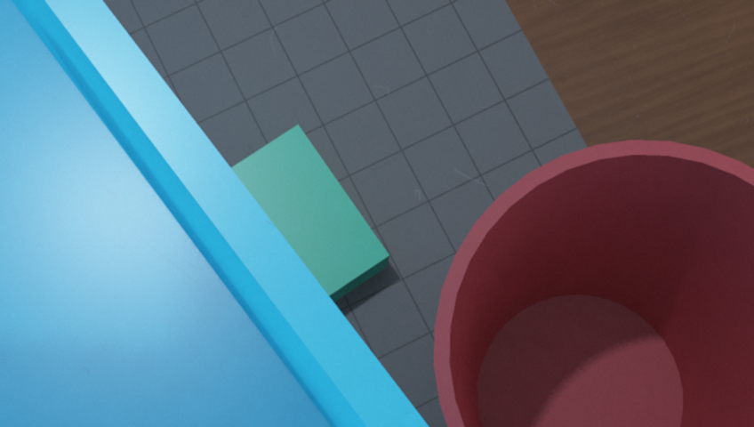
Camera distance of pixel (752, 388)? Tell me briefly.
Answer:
Approximately 0.299 m.
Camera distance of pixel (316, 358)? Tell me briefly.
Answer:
Approximately 0.176 m.
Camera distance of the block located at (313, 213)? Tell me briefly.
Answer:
Approximately 0.341 m.
